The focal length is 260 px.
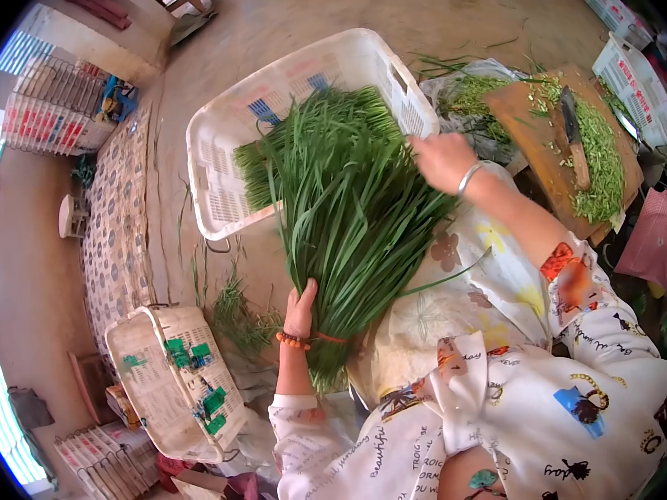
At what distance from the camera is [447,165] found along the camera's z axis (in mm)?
281

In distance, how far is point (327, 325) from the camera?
0.402 m

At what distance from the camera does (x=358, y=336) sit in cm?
44.6

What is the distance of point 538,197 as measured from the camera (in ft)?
2.278

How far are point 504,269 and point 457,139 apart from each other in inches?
8.67

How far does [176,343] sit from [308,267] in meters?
0.782

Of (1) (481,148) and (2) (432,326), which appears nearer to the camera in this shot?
(2) (432,326)

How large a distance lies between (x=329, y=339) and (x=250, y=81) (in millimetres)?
762

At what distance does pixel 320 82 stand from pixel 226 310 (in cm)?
101.5

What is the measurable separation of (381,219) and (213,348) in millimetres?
1069

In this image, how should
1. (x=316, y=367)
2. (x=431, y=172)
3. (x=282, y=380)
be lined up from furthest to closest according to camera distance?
(x=316, y=367)
(x=282, y=380)
(x=431, y=172)

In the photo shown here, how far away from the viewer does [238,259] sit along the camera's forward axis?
1.064 meters

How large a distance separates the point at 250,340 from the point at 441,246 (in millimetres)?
905

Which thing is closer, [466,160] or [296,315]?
[466,160]

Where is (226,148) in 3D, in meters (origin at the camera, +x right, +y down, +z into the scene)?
(-0.425, -0.403, 0.896)

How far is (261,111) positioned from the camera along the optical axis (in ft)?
2.696

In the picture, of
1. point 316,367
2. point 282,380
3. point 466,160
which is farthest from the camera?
point 316,367

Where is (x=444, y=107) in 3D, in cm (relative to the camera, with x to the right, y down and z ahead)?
(42.5, -55.3, 81.0)

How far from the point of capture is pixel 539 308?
0.961 ft

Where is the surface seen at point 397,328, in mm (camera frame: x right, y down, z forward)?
(103, 126, 391)

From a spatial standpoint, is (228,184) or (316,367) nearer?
(316,367)

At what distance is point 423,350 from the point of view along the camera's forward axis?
0.310m

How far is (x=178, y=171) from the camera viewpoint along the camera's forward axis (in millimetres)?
1218
